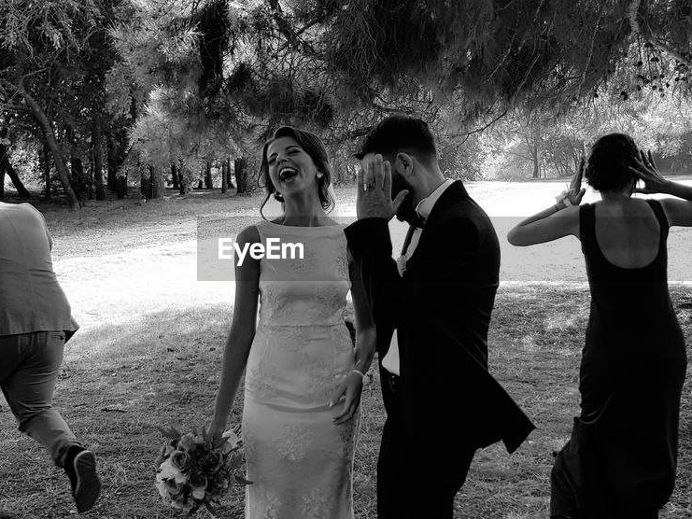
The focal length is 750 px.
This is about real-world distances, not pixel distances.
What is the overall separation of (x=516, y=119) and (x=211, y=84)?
9.02 ft

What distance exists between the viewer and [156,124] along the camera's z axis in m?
7.98

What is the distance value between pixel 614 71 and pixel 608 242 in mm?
3877

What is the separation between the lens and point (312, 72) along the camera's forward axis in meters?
6.25

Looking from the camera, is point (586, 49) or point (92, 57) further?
point (92, 57)

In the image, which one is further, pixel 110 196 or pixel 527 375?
pixel 110 196

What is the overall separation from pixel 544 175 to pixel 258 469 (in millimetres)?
53734

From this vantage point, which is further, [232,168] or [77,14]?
[232,168]

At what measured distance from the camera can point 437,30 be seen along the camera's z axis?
18.2ft

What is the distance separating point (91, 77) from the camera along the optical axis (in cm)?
2130

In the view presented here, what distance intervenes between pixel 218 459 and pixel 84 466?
1.18 meters

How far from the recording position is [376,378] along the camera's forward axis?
6213mm

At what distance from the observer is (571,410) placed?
16.4 feet

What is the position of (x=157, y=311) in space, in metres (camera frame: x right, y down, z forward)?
(-2.29, 0.63, 9.25)

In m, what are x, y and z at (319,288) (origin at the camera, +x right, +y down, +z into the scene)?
(-0.08, 0.09, 2.33)

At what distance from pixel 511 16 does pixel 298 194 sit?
347 cm

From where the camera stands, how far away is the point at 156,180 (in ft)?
80.6

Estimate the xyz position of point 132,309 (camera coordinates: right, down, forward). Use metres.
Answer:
(-2.63, 0.62, 9.41)

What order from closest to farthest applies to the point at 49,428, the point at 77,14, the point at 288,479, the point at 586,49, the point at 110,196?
1. the point at 288,479
2. the point at 49,428
3. the point at 586,49
4. the point at 77,14
5. the point at 110,196

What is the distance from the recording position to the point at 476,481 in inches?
149

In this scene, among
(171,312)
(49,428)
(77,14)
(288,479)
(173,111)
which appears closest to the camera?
(288,479)

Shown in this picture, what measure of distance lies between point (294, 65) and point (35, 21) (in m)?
14.7

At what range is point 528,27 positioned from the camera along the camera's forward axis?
5.23 meters
